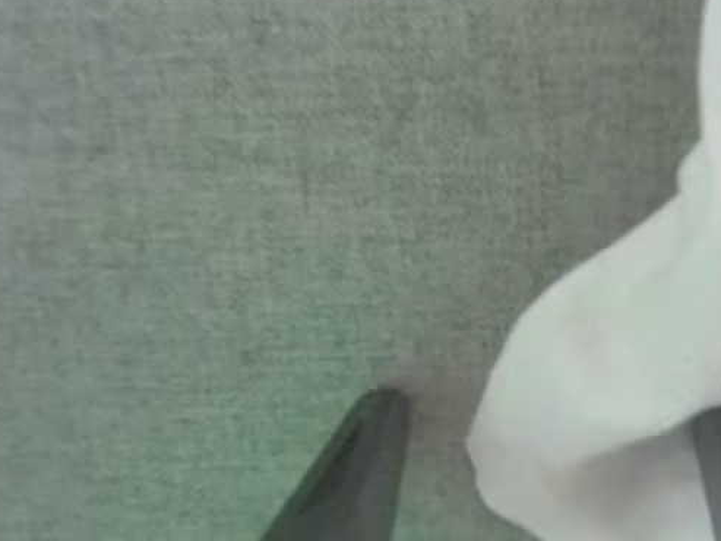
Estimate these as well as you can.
- depth reading for the point at (253, 94): 10 cm.
- Euclidean distance the point at (711, 496) to the point at (366, 44): 7 cm.
- depth at the point at (711, 496): 8 cm.
- lens-to-point at (148, 199) distance: 10 cm.
- estimated 3D distance, the point at (253, 94) to the point at (522, 287): 4 cm.
- the point at (366, 44) depth: 9 cm.
- viewer distance to the point at (522, 287): 9 cm.
- estimated 3D distance, the point at (669, 123) to the point at (148, 199): 7 cm.
